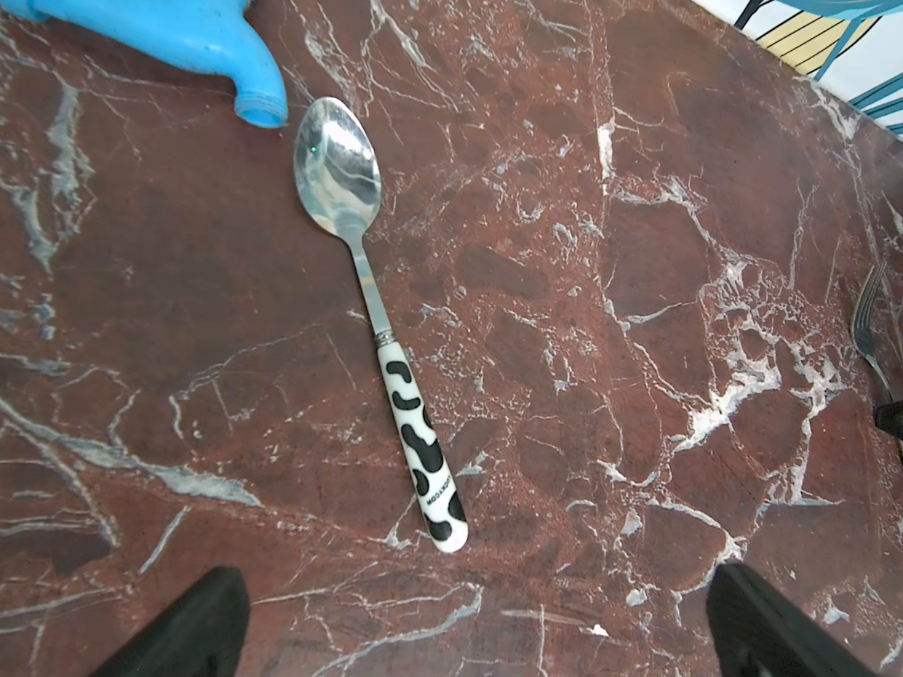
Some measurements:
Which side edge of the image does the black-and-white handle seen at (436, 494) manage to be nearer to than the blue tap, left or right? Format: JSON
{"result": "right"}

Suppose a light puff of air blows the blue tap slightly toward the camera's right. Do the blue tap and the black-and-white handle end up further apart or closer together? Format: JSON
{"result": "closer together"}

